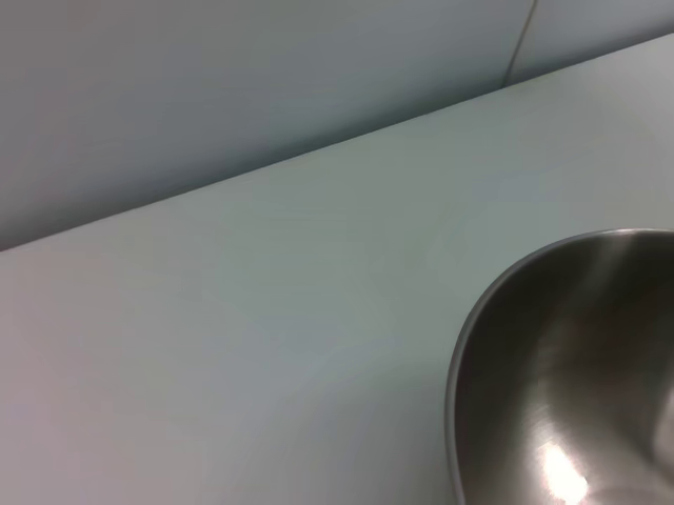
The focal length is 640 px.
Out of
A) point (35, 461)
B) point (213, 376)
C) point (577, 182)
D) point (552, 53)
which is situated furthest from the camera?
point (552, 53)

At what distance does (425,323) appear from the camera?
1.064 ft

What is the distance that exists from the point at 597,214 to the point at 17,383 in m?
0.33

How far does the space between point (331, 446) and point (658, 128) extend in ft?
1.18

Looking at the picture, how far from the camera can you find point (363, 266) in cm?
34.5

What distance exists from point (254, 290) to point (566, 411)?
155 millimetres

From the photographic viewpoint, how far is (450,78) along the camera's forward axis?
45.8 cm

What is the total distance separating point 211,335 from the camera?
0.30 meters

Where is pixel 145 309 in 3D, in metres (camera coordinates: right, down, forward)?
(-0.088, 0.026, 0.309)

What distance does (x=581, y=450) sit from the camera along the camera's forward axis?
0.898ft

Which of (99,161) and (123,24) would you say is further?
(99,161)

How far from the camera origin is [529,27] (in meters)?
0.47

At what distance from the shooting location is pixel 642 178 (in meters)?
0.43

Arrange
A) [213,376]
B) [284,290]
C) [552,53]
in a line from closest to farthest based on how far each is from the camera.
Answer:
[213,376], [284,290], [552,53]

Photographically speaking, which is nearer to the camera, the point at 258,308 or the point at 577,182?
the point at 258,308

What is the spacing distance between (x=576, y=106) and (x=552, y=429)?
0.29 meters

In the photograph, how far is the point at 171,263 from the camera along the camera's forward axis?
13.00 inches

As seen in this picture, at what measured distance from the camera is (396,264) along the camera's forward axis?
1.147 feet

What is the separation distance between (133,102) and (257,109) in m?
0.07

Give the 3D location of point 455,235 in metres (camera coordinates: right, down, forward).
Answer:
(0.073, -0.012, 0.371)

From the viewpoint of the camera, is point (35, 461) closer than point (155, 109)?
Yes

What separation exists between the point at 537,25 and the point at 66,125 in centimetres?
34.4

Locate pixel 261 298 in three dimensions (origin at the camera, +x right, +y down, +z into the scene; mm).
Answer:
(-34, 22, 322)
